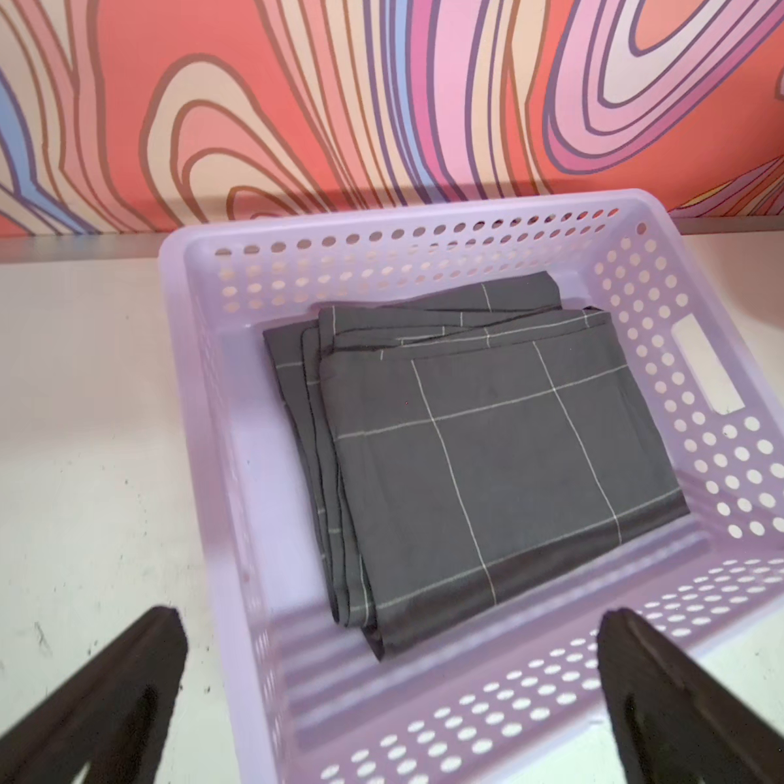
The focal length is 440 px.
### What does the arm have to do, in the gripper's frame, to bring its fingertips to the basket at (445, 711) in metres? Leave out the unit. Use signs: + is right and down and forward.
(+0.03, +0.15, +0.06)

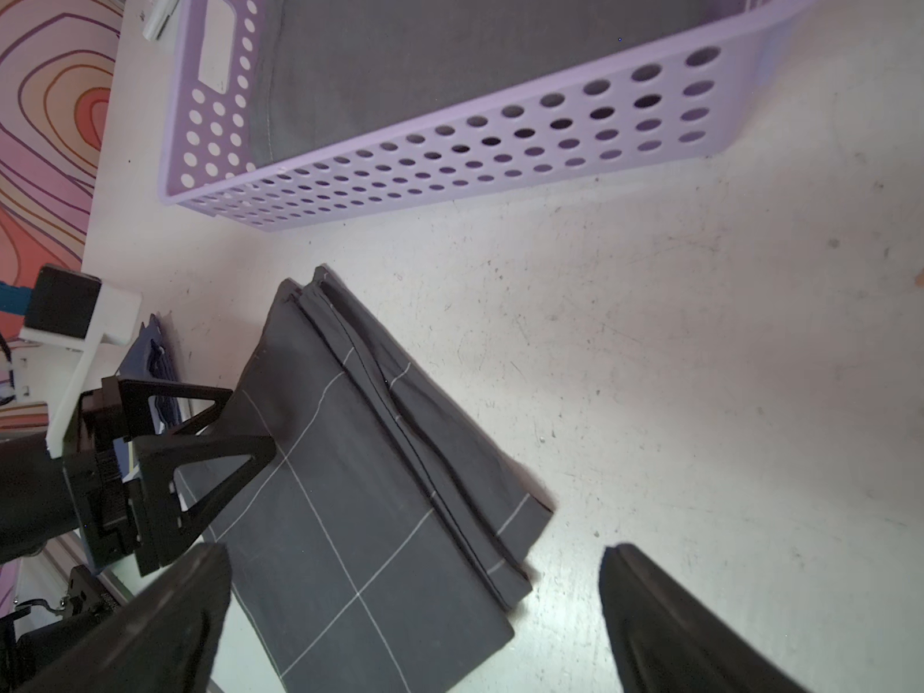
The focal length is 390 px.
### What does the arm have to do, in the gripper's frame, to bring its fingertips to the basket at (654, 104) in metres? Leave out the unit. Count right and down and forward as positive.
(+0.08, -0.10, +0.10)

